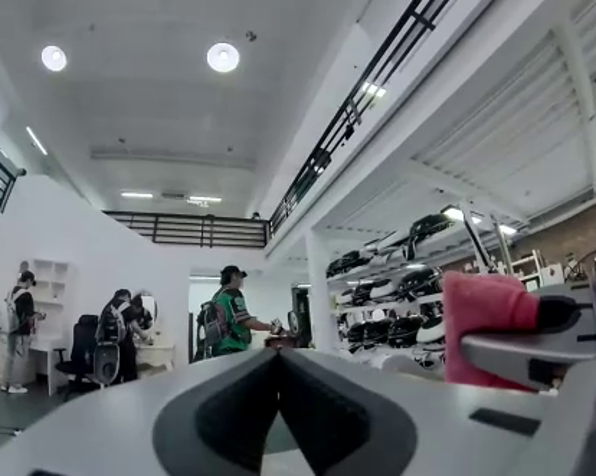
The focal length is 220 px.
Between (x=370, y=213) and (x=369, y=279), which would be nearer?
(x=369, y=279)

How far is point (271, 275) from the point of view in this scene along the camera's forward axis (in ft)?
18.871

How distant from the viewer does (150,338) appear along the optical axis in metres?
2.530

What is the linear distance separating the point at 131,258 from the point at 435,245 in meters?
4.040

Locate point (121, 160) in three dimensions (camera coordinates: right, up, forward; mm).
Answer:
(-4793, 2198, 4677)

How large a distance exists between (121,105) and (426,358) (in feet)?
21.071

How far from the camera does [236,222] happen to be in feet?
17.991

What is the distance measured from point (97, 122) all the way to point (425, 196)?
6.865 meters

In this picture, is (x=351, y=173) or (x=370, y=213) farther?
(x=370, y=213)

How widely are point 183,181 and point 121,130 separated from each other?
230.0 cm

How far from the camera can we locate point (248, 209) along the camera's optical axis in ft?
22.517

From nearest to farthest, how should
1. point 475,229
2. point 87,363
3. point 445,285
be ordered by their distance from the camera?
point 445,285
point 475,229
point 87,363

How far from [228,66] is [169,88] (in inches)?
60.90

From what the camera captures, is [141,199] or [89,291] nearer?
[89,291]

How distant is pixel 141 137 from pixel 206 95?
2.126 meters

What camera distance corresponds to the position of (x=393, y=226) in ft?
13.038

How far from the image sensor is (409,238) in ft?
5.876

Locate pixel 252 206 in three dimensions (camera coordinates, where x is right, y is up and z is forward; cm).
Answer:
(-144.4, 102.9, 682.6)

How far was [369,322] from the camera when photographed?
2481 mm

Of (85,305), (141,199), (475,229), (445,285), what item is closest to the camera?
(445,285)

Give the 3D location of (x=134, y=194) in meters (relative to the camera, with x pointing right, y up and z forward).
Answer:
(-4.653, 1.278, 5.171)

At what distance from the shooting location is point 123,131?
3.996 meters

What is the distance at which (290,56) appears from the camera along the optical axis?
10.546 ft
